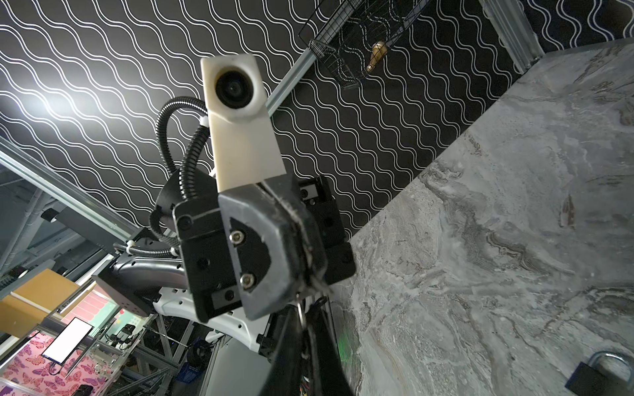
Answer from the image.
Question: How far is the surface at [369, 306] from where the picture was taken?
Answer: 17.3 in

Question: Q: distance between the surface at [494, 255] and the surface at [148, 115]?
Answer: 28.8 in

Question: Work out how far the surface at [547, 140] is from the camera's viewpoint.
Answer: 14.7 in

Question: How far back from the lens is the surface at [148, 115]?
Answer: 20.8 in

Question: camera to the surface at [449, 134] distance pls
Answer: 24.2 in

Question: depth check: the surface at [233, 347] vs the surface at [494, 255], which is farther
Answer: The surface at [233, 347]

Question: the depth at the surface at [154, 262]?
Answer: 12.1 in

Question: How far is the surface at [449, 134] to the surface at [233, 347]?
Answer: 35.8 in

